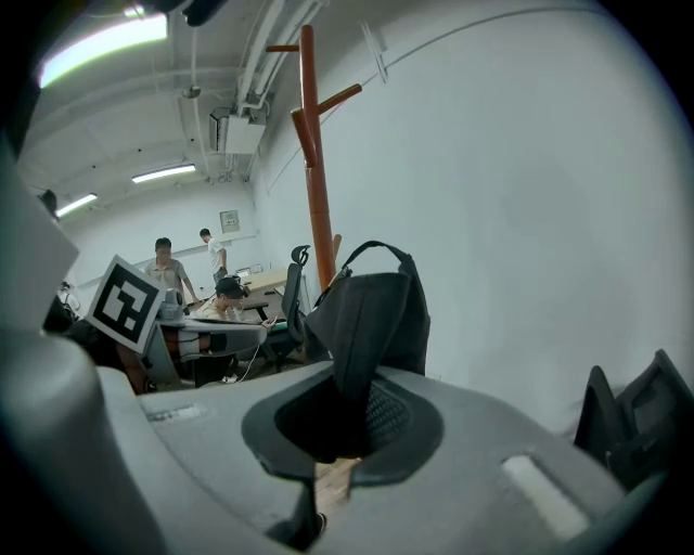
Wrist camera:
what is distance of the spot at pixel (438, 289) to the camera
70.4cm.

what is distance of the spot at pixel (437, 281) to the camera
70.3cm.

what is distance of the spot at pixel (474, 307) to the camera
58.0cm.

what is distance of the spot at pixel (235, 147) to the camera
204.5cm.

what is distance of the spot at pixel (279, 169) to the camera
199.0cm.

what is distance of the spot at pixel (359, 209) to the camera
101.1cm.

